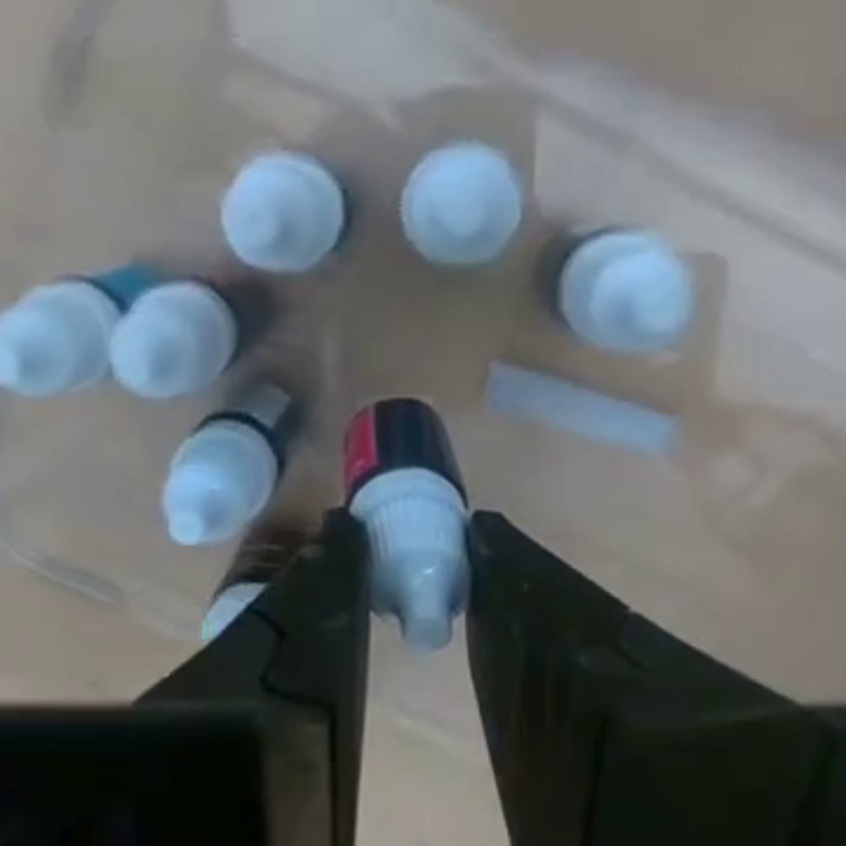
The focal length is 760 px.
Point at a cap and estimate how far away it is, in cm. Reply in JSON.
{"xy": [280, 200], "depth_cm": 11.0}
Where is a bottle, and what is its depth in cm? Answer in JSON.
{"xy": [400, 480], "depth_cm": 10.7}
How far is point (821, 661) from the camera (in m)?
0.17
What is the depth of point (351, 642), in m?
0.07
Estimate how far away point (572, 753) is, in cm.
7.3
